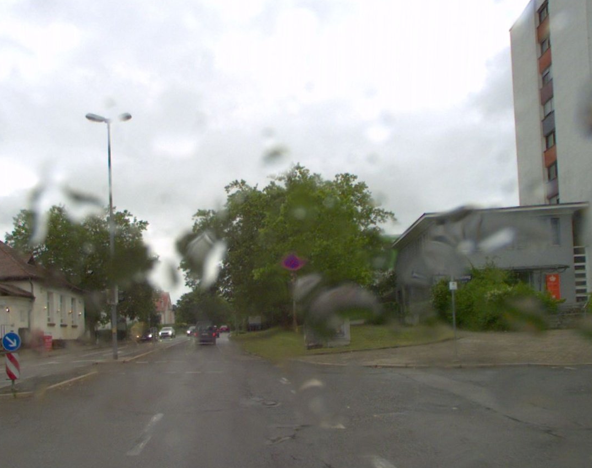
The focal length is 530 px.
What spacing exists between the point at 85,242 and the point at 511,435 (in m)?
49.6

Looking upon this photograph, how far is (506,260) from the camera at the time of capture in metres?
42.8

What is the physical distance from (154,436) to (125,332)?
60.0m

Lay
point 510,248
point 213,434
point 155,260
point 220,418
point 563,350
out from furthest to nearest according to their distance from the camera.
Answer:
point 155,260, point 510,248, point 563,350, point 220,418, point 213,434

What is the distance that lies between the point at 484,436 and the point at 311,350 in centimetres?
1684

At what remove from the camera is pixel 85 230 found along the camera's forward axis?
4868 cm

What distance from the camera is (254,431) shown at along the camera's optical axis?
24.1ft

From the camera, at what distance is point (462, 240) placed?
43.1m

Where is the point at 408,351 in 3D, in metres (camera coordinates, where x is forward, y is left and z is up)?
(22.21, -4.42, -4.72)

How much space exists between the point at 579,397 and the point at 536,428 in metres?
3.23

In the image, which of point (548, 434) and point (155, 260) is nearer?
point (548, 434)

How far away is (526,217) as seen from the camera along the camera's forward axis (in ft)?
142

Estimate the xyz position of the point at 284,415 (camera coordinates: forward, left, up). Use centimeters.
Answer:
(874, 21, -299)

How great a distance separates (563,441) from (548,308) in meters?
26.6

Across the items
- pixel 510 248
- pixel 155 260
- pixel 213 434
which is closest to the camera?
pixel 213 434

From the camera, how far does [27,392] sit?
1048 centimetres

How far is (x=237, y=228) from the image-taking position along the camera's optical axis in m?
46.6

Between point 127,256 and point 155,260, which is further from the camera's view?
point 155,260

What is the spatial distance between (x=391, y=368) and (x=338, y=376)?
9.44 feet

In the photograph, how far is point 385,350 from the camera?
23.3 metres

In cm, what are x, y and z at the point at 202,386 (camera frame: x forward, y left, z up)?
(1263, 232, -366)

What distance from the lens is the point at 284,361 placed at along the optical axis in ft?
69.8

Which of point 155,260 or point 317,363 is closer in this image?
point 317,363
